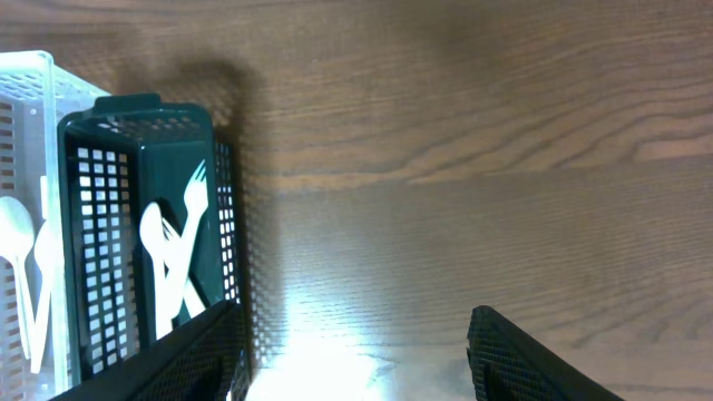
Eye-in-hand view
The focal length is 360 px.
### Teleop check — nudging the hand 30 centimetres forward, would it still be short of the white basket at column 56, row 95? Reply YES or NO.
NO.

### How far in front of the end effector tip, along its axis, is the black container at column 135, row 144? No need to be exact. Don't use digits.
Twenty-seven centimetres.

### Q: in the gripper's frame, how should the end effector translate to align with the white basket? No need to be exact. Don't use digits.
Left by twenty-four centimetres, then up by three centimetres.

